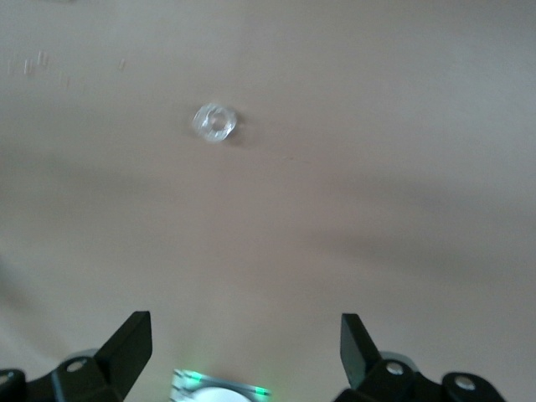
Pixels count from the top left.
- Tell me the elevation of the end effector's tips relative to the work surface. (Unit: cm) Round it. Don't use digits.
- thirty-six centimetres
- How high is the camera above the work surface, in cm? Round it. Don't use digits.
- forty-nine centimetres
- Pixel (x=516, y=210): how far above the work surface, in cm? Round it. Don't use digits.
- zero centimetres
